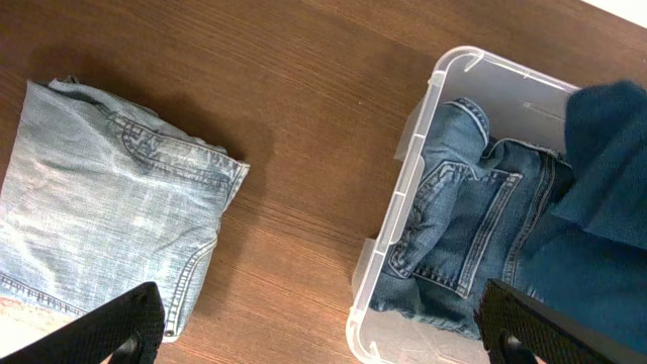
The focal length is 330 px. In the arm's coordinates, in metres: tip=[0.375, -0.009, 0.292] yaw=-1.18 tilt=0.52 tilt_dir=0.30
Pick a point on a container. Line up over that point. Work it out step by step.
Container: pixel (520, 95)
Spot straight below the gripper: (312, 226)
Gap right in the picture ≈ 0.188 m
Gap up in the picture ≈ 0.127 m
Picture right, in the arm's axes = (cos(yaw), sin(yaw)) = (cos(-1.18), sin(-1.18)) = (0.381, -0.925)
Picture up, in the arm's axes = (-sin(yaw), cos(yaw)) = (0.925, 0.381)
Move = gap right * picture right + gap up * picture up = 0.188 * (0.381, -0.925) + 0.127 * (0.925, 0.381) = (0.189, -0.126) m
New position = tip + move = (0.375, -0.009) + (0.189, -0.126) = (0.564, -0.135) m
Distance to move = sqrt(0.189^2 + (-0.126)^2) = 0.227 m
Already lined up (within 0.02 m)? 0.227 >= 0.02, so no
